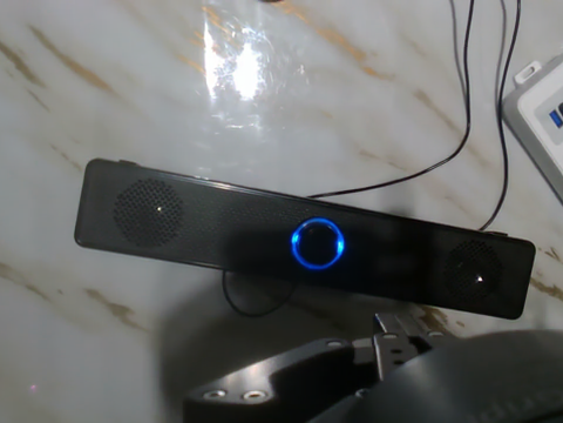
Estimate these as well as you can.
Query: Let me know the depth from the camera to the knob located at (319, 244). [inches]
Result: 14.3 inches
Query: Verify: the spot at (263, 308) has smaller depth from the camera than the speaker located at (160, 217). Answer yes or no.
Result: no
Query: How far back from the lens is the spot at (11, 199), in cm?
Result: 40.5 centimetres
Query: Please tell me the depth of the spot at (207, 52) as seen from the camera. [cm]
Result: 39.9 centimetres
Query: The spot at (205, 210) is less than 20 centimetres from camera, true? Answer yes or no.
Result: no
